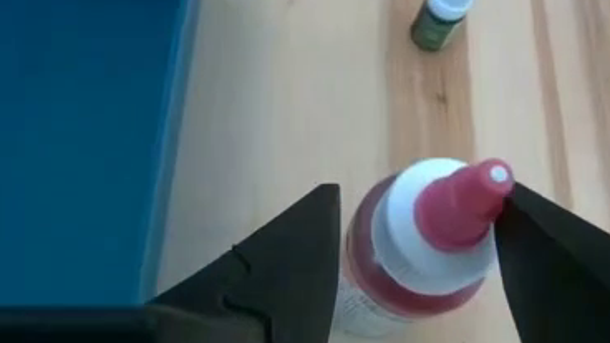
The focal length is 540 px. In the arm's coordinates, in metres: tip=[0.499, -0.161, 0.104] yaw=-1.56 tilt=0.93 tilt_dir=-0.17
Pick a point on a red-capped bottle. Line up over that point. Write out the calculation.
Red-capped bottle: pixel (420, 242)
Where the gripper would land: (423, 209)
Error right in the image: about -0.001 m
Error up in the image: about -0.006 m
Image right, in the arm's axes = (cos(yaw), sin(yaw)) = (cos(-1.56), sin(-1.56)) = (0.011, -1.000)
Image up, in the arm's axes = (-sin(yaw), cos(yaw)) = (1.000, 0.011)
Move = error right * image right + error up * image up = -0.001 * (0.011, -1.000) + (-0.006) * (1.000, 0.011) = (-0.006, 0.001) m
Goal = tip + move = (0.499, -0.161) + (-0.006, 0.001) = (0.493, -0.160) m
Length of the move = sqrt((-0.006)^2 + 0.001^2) = 0.006 m
Lined up already (within 0.02 m)? 0.006 < 0.02, so yes
